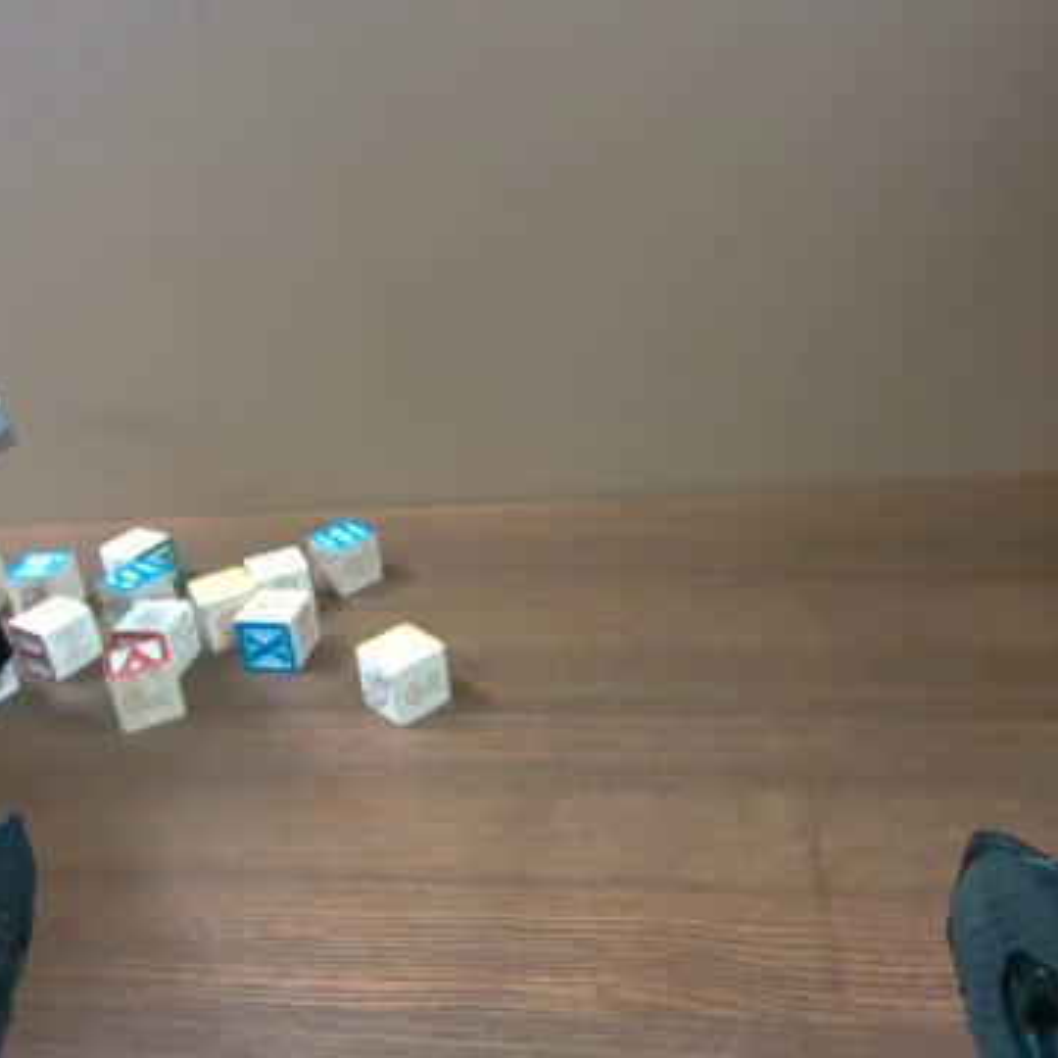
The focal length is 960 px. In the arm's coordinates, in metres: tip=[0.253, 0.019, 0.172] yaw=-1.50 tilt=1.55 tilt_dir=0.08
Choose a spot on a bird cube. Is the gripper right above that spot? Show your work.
Bird cube: pixel (54, 630)
Going straight down, the gripper lands: below the image
Error right in the image ≈ -0.236 m
Error up in the image ≈ 0.332 m
Image right, in the arm's axes = (cos(yaw), sin(yaw)) = (cos(-1.50), sin(-1.50)) = (0.071, -0.997)
Image up, in the arm's axes = (-sin(yaw), cos(yaw)) = (0.997, 0.071)
Move = error right × image right + error up × image up = -0.236 × (0.071, -0.997) + 0.332 × (0.997, 0.071) = (0.314, 0.259) m
Target = tip + move = (0.253, 0.019) + (0.314, 0.259) = (0.567, 0.278) m
Distance to move = √(0.314² + 0.259²) = 0.407 m
Lined up (within 0.02 m)? 0.407 ≥ 0.02, so no
